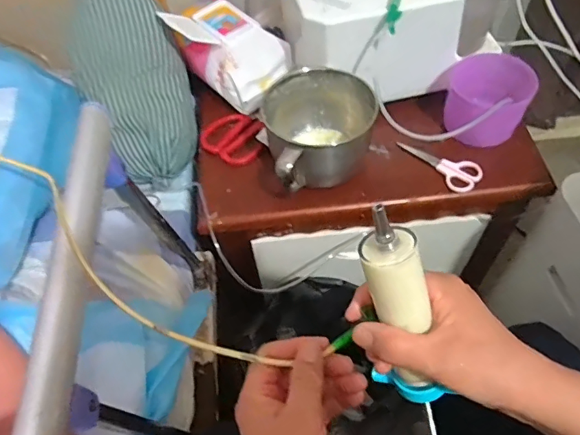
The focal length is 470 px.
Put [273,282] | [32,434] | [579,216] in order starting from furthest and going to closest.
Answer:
[273,282] → [579,216] → [32,434]

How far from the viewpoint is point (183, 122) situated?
2.293 ft

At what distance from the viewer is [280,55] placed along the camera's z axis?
0.679 m

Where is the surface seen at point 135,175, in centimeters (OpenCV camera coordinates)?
(-22.7, -6.1, 69.5)

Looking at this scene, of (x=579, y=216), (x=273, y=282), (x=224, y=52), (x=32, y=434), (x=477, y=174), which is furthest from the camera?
(x=273, y=282)

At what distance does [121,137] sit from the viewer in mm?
675

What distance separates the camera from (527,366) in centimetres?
29.6

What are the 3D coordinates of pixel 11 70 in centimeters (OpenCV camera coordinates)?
(-38.7, -20.3, 66.8)

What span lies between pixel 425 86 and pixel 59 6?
1.821 ft

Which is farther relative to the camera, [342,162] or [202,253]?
[202,253]

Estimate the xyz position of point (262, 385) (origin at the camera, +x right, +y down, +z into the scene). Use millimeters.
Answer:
(-19, 118, 322)

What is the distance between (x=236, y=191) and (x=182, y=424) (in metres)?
0.300

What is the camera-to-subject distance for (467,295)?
1.046ft

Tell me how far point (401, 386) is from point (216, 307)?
40.4cm

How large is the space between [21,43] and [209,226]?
43.3cm

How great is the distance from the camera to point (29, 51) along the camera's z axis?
0.749 m

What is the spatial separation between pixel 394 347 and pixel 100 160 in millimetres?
337

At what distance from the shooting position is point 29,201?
0.566m

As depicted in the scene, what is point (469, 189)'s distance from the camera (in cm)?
59.9

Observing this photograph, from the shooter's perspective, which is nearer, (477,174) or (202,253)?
(477,174)

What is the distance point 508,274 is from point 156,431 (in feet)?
1.826

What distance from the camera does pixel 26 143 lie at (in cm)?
61.0

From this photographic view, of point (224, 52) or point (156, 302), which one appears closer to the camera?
point (156, 302)
